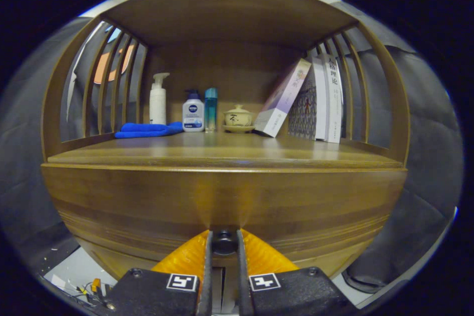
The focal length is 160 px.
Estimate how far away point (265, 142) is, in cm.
22.5
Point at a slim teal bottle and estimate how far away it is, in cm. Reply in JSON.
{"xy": [211, 110], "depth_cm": 42.0}
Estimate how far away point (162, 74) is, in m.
0.341
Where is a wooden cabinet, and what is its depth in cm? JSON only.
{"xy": [100, 210], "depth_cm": 13.1}
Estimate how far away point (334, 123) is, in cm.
29.4
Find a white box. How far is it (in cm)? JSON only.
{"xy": [282, 99], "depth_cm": 29.3}
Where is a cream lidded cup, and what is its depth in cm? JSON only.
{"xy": [239, 116], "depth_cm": 37.8}
